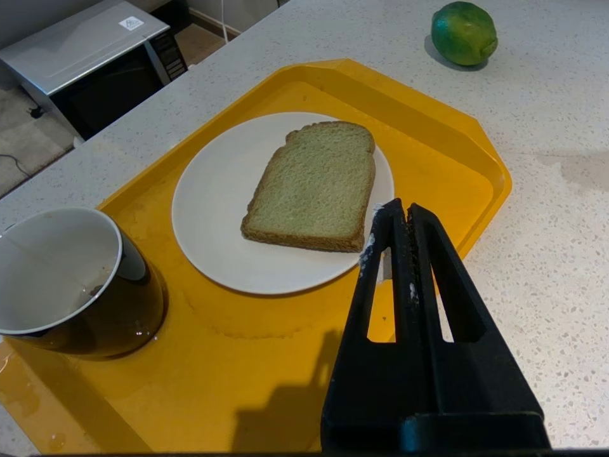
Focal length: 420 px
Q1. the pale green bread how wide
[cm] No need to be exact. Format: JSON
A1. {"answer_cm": 10}

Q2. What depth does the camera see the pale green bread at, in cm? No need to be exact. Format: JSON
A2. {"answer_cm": 35}

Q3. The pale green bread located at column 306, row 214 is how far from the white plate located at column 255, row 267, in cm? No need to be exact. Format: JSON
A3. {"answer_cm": 6}

